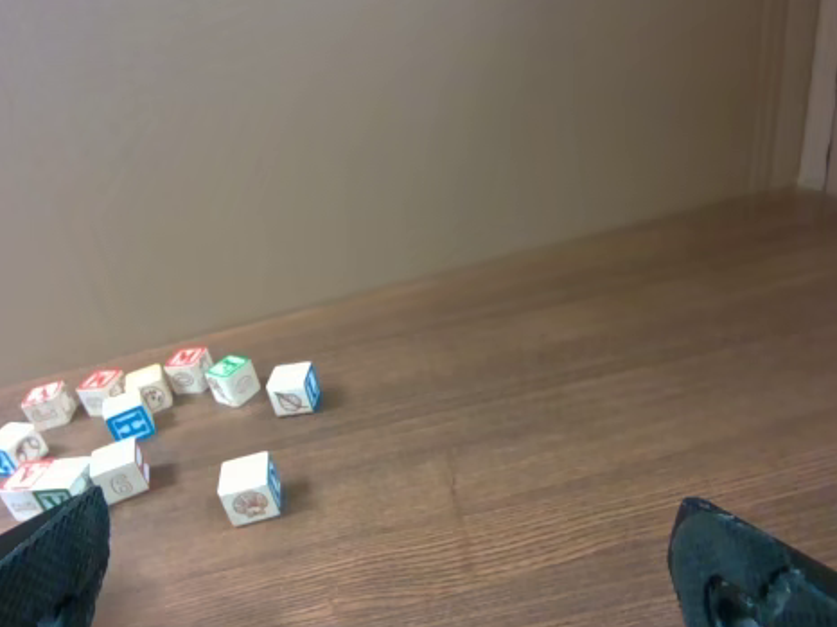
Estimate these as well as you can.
end effector lateral offset to the pale cream cube seen at (x=121, y=475) (mm; positive means right): -185
the blue-lettered cube seen at (x=293, y=383) left-right relation to gripper: left
the pale cream cube seen at (x=121, y=475) depth (mm): 397
the blue-lettered cube seen at (x=293, y=383) camera distance (mm): 444
